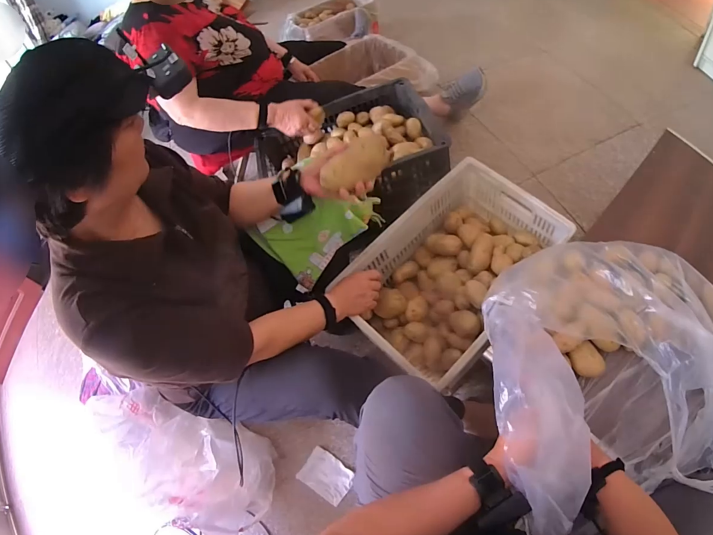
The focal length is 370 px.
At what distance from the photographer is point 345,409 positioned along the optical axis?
54.0 cm

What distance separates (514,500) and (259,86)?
3.722 feet

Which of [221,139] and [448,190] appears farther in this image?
[221,139]

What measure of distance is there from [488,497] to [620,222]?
68.1cm

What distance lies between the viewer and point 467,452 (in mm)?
429

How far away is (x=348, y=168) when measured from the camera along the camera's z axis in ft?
2.019

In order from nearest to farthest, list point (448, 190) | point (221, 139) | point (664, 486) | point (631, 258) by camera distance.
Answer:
point (664, 486)
point (631, 258)
point (448, 190)
point (221, 139)

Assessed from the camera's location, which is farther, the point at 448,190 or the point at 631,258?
the point at 448,190

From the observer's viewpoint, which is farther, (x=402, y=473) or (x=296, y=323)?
(x=296, y=323)

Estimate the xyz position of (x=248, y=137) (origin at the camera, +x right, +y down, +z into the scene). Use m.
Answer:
(-0.418, -0.484, 1.291)

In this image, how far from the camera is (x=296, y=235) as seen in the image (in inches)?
29.97

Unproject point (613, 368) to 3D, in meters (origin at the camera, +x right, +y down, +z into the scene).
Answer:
(0.471, 0.187, 0.548)

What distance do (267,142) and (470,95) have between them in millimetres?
685

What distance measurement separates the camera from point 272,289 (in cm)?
79.8

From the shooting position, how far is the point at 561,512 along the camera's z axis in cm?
31.1

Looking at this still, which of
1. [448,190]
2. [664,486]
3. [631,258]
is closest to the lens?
[664,486]

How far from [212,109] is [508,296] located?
821 millimetres

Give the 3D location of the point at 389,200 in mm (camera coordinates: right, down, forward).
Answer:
(85, -178, 974)

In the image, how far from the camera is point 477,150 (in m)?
1.200

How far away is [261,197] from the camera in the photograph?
2.229 ft

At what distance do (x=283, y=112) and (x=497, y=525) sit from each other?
979 mm

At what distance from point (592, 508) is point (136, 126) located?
82.5cm

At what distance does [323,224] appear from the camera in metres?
0.759
